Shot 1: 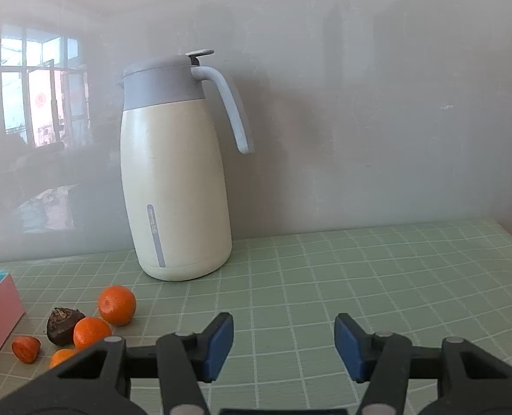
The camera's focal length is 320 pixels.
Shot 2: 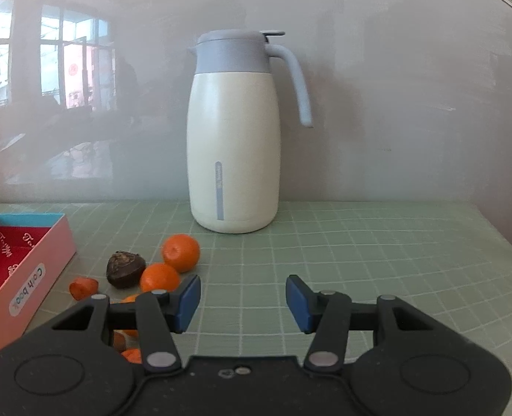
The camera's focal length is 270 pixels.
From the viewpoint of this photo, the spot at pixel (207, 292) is 26.9 cm away.
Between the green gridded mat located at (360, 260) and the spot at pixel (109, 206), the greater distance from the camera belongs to the spot at pixel (109, 206).
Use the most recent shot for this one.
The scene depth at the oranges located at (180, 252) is 27.8 cm.
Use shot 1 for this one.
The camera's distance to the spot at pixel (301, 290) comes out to 34.5 cm.
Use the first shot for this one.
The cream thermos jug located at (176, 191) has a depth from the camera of 35.2 cm.
